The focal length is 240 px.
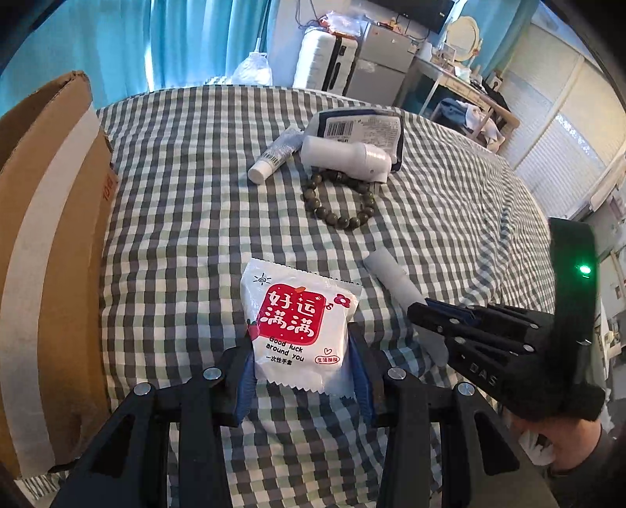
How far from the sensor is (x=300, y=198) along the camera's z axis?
0.806 ft

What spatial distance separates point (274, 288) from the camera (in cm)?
10.9

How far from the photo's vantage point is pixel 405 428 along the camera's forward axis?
5.0cm

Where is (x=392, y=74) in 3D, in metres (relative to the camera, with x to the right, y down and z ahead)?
(0.629, -1.358, 1.219)

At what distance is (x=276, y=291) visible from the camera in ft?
0.357

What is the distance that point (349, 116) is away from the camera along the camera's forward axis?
0.778ft

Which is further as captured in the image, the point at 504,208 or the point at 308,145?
the point at 504,208

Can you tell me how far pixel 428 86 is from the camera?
1.309m

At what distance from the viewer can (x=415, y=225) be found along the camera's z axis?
26.3 cm

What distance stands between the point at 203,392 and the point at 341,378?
5.9 centimetres

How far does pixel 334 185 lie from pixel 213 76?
6.601 feet

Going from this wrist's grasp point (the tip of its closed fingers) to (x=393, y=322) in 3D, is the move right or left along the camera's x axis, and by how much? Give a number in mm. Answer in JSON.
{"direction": "right", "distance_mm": 80}

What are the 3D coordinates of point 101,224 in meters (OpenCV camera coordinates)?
(-0.201, -0.041, 0.171)

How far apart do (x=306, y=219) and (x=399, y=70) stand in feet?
5.828

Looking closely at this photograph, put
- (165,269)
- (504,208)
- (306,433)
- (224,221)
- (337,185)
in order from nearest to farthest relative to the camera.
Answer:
(306,433)
(165,269)
(224,221)
(337,185)
(504,208)

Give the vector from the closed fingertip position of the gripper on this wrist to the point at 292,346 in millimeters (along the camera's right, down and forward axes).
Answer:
(-5, 0, -32)

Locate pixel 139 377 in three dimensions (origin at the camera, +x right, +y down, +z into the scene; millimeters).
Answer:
(-127, 86, 138)

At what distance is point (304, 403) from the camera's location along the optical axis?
159 mm

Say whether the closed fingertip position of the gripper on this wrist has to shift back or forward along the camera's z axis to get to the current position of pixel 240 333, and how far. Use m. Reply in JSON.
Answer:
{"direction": "forward", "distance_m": 0.044}

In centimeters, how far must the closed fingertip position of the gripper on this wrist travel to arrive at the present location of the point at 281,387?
6.8

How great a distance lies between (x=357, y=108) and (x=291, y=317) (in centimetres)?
25.4

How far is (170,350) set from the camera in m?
0.155

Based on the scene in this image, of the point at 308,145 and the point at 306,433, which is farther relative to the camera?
the point at 308,145

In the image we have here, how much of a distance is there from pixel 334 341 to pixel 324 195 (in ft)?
0.619

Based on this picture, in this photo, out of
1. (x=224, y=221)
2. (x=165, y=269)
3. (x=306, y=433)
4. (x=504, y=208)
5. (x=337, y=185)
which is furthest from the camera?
(x=504, y=208)

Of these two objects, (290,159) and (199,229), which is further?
(290,159)
